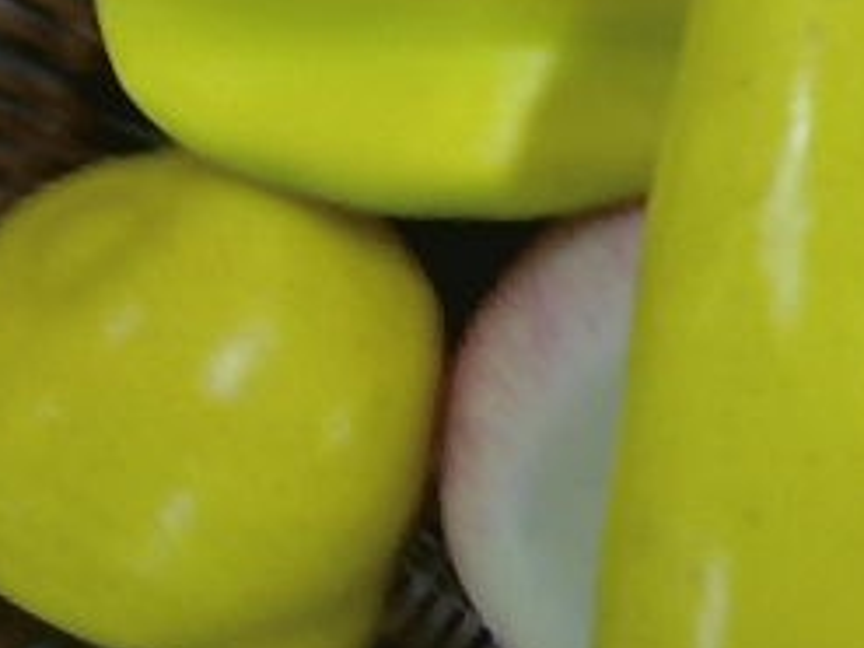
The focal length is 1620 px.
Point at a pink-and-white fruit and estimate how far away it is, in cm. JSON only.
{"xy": [540, 362], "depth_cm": 21.9}
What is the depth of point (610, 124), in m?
0.215
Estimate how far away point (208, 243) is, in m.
0.222
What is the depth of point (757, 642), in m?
0.118
